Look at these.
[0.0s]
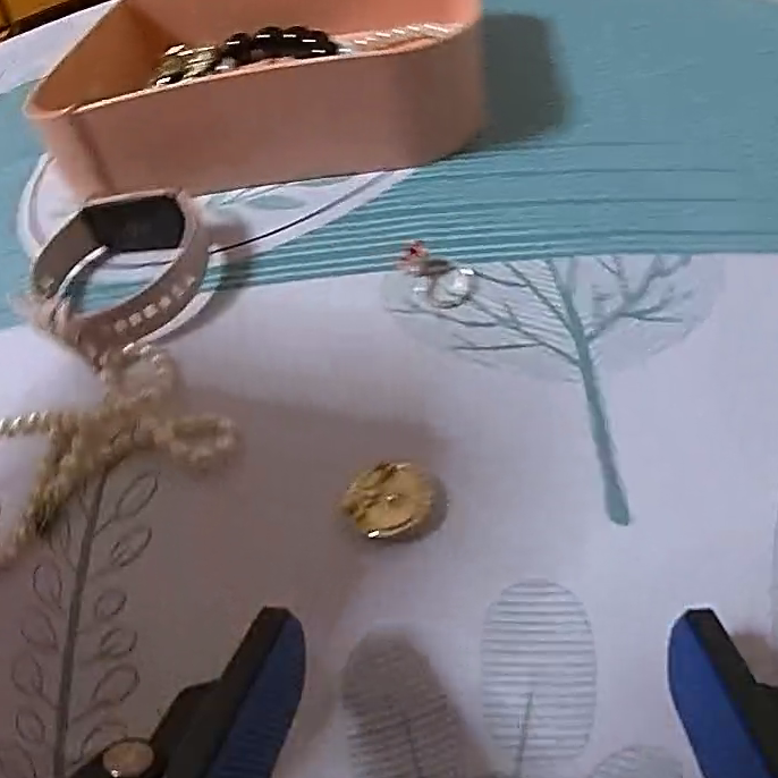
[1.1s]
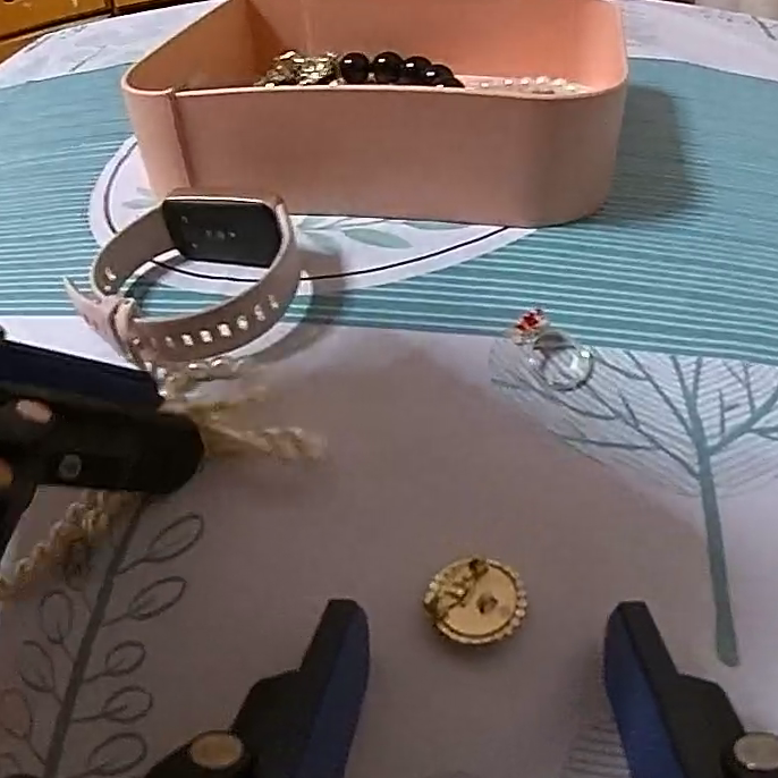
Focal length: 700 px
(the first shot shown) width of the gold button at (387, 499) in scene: 0.023 meters
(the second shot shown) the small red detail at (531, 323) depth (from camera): 0.173 meters
